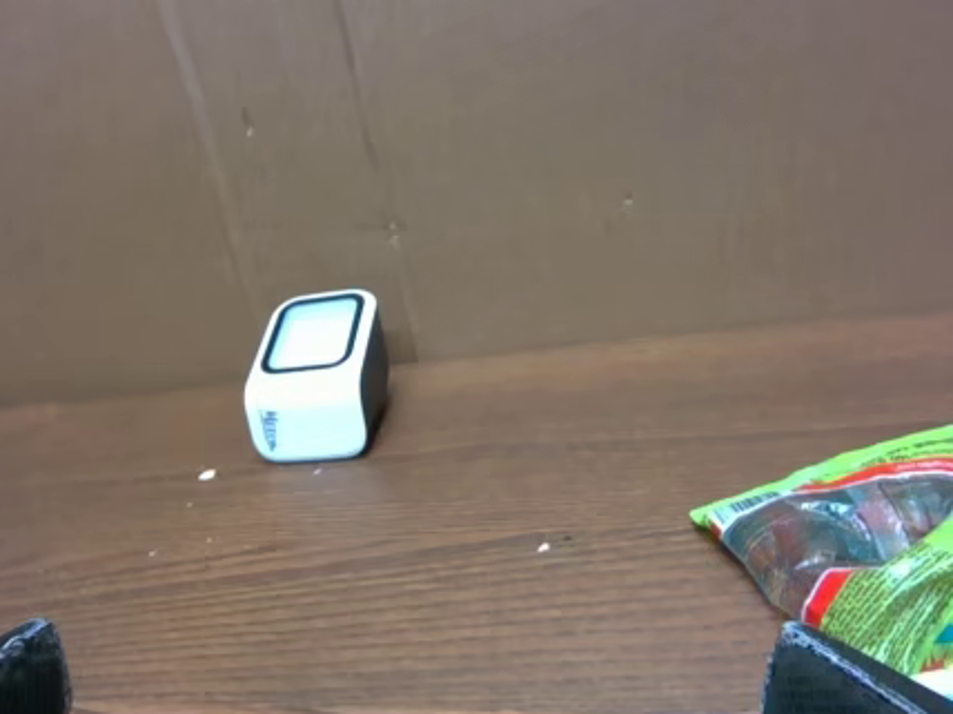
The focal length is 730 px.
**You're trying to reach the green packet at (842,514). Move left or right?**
right

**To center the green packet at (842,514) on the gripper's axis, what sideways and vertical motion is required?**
19.5 cm right, then 11.3 cm down

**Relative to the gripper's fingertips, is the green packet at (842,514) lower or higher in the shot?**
higher

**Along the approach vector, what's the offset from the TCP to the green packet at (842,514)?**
~20.5 cm

